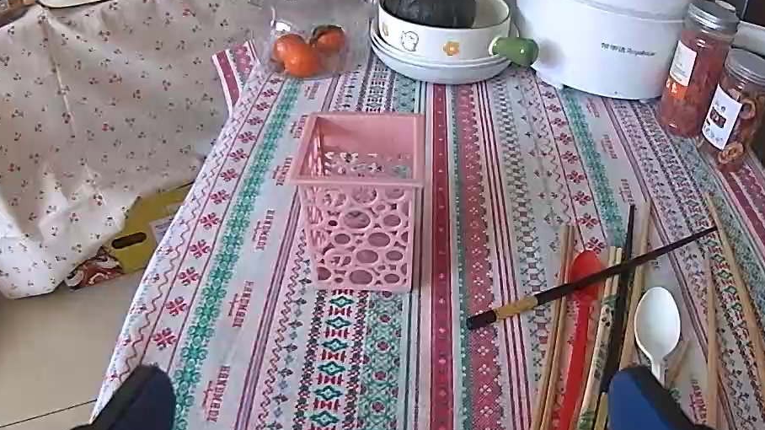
breadth of the pink perforated utensil basket: 0.07m
the white spoon at (657,326) to the jar at (708,22) dist: 0.31m
the pink perforated utensil basket max extent: 0.12m
distant one of the jar at (708,22), the white spoon at (657,326): the jar
